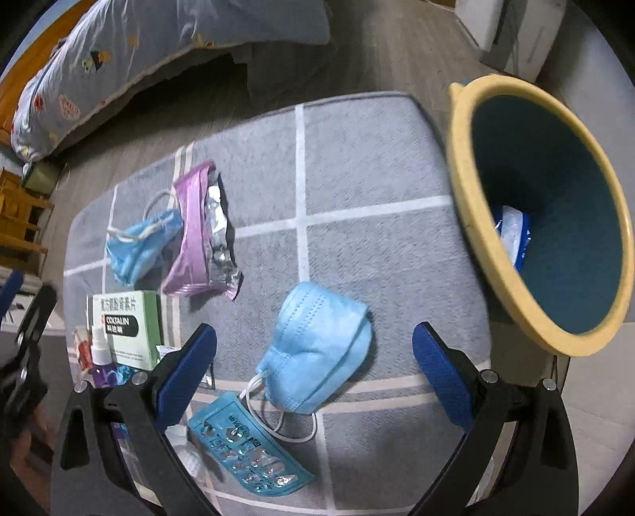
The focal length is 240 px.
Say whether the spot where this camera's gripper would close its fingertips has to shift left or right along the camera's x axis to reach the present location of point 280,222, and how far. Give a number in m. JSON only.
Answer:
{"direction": "left", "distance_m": 0.026}

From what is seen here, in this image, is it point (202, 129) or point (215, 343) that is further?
point (202, 129)

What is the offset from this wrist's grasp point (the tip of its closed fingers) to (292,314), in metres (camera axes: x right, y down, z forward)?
(-0.013, -0.007, 0.003)

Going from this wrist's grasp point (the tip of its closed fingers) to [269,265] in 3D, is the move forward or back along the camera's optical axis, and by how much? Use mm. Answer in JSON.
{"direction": "forward", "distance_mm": 44}

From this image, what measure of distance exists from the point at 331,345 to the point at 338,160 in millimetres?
133

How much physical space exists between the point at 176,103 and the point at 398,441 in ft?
3.096

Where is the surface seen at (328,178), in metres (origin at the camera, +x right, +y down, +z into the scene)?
(0.011, -0.061, 0.176)

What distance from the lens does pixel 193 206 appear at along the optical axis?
167mm

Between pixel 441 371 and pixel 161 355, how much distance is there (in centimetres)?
20.7

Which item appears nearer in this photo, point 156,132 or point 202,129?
point 202,129

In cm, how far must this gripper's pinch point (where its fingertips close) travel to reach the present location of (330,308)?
1.4

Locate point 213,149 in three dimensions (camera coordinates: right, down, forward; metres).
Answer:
(-0.097, -0.107, 0.205)

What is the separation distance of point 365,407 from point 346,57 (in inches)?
29.76

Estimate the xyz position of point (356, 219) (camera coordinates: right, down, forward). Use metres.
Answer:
(0.030, -0.028, 0.165)

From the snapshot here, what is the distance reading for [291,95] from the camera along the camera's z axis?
1.626 feet

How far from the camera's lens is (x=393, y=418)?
134 mm

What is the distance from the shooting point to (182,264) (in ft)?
0.513

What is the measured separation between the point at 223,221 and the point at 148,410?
14.9 cm

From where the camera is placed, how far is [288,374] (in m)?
0.137

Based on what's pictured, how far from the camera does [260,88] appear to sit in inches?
18.97

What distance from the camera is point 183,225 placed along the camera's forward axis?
0.196 m

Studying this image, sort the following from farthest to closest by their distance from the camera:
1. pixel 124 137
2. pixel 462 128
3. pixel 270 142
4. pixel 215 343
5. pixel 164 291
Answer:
1. pixel 124 137
2. pixel 270 142
3. pixel 164 291
4. pixel 462 128
5. pixel 215 343

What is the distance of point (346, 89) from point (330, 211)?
48.2 centimetres

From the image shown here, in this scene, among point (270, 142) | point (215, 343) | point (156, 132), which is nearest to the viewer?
point (215, 343)

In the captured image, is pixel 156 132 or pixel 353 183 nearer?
pixel 353 183

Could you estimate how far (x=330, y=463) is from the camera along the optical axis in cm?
13.5

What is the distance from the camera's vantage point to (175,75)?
0.436 meters
